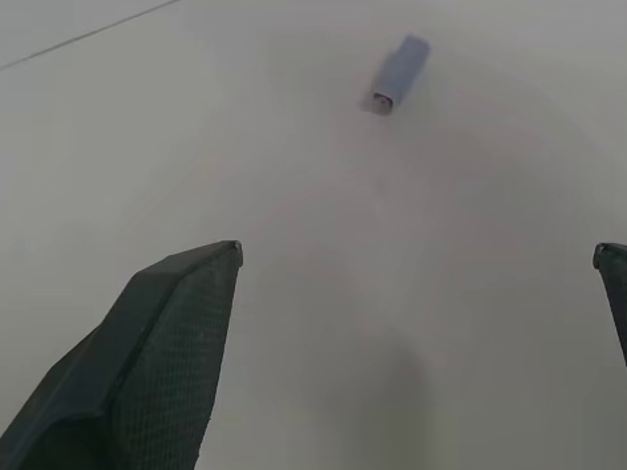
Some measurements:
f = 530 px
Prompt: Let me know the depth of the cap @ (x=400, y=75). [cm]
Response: 19.5 cm from the camera.

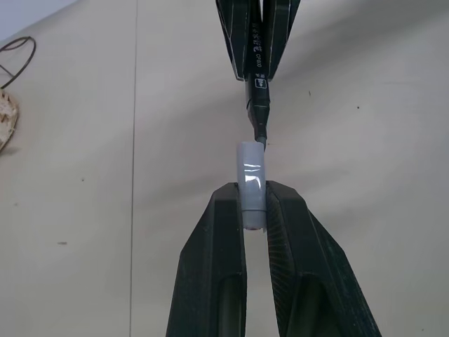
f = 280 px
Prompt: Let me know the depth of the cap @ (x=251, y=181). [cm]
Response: 9.5 cm from the camera.

